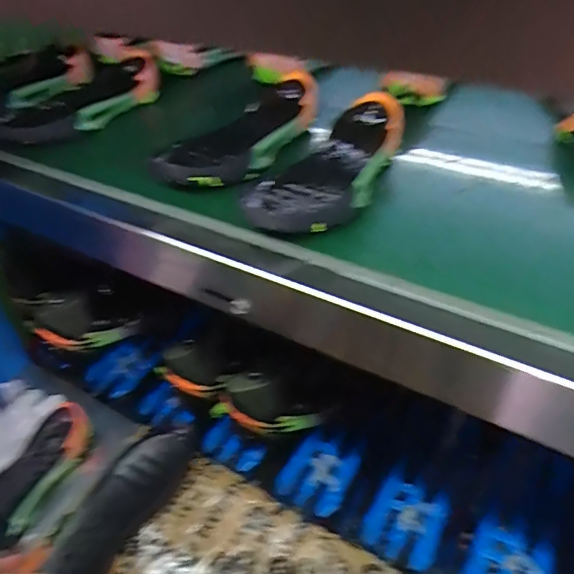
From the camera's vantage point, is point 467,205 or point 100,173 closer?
point 467,205

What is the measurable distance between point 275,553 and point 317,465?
15.1cm

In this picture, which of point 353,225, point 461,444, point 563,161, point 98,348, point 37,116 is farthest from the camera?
point 98,348

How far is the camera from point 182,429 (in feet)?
2.442

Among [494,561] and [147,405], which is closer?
[494,561]

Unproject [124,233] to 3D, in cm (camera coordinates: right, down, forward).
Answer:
(-18.3, -6.1, 55.2)

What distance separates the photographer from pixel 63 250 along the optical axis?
0.844 m

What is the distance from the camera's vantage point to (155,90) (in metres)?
0.798

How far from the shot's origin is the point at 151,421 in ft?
2.759

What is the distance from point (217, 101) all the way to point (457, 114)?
473mm

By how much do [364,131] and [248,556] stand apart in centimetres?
56.5

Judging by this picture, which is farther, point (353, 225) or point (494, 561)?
point (494, 561)

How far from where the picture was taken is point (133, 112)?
79.0 centimetres

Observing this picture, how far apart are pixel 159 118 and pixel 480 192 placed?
0.563 meters

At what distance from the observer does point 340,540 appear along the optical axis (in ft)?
2.091

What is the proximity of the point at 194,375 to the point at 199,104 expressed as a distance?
0.523 metres

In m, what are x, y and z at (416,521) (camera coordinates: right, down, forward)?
(0.182, 0.330, 0.687)

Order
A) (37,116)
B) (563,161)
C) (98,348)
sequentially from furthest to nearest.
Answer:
(98,348) → (37,116) → (563,161)

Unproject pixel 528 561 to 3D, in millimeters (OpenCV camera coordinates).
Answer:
(316, 360, 642)

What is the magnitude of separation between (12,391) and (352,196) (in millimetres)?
694

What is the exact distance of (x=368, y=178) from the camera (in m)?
0.542

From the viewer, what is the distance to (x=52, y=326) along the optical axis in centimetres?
88.2

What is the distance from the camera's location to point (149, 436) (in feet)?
2.423
